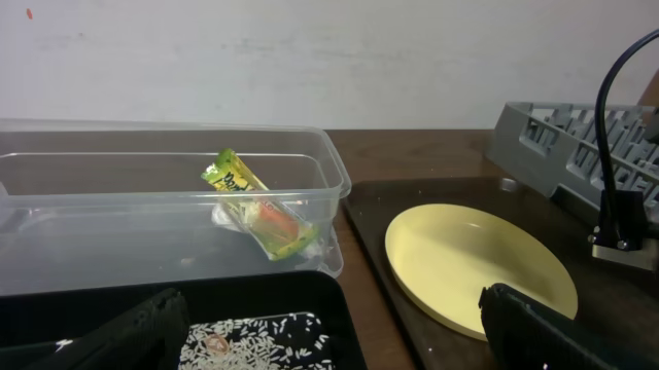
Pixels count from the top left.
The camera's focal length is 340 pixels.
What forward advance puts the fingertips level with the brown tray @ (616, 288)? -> 7.7 inches ahead.
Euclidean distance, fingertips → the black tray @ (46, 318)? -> That's about 9.6 inches.
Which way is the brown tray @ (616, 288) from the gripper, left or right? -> Should be right.
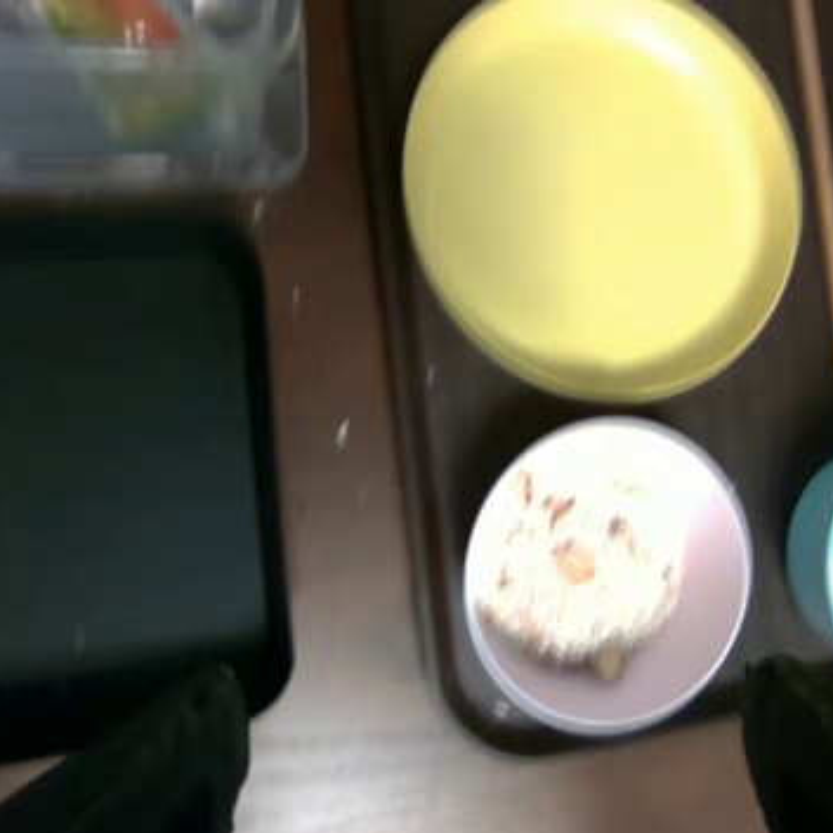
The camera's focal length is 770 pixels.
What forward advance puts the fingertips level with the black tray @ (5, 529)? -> 6.7 inches ahead.
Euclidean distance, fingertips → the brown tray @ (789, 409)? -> That's about 12.5 inches.
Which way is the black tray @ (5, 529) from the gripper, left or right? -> Should be left.
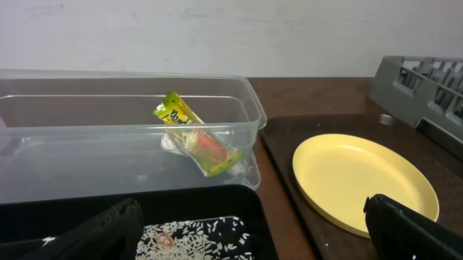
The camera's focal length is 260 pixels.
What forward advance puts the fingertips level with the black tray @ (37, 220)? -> 3.7 inches ahead.
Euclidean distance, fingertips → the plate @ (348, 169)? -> That's about 12.2 inches.
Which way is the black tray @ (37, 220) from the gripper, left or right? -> Should be left.
